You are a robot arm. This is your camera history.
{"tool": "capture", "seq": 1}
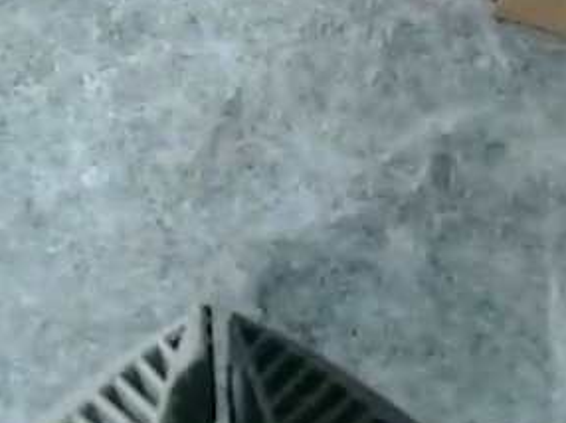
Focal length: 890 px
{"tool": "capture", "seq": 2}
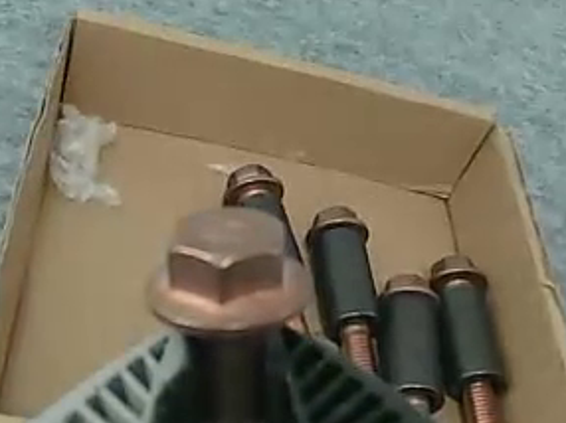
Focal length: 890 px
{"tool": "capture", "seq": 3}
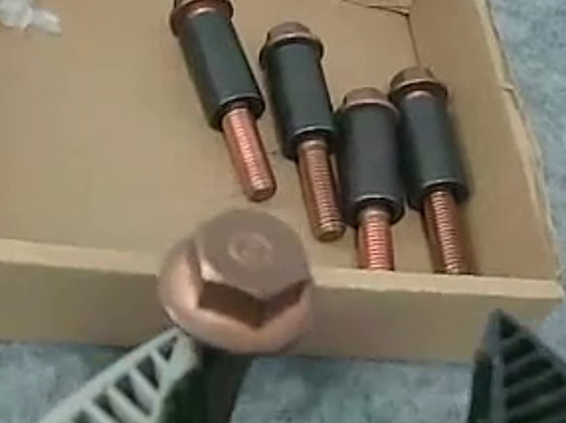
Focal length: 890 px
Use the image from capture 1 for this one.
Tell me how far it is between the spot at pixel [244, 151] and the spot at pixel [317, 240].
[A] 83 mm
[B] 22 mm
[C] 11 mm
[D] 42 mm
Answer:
B
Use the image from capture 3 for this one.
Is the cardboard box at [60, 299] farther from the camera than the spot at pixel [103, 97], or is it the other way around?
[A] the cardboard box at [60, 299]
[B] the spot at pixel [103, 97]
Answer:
B
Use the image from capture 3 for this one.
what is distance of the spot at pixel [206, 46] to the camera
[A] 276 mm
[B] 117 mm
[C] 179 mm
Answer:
A
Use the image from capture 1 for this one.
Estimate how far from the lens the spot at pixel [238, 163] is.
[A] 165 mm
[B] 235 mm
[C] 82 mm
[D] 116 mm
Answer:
A
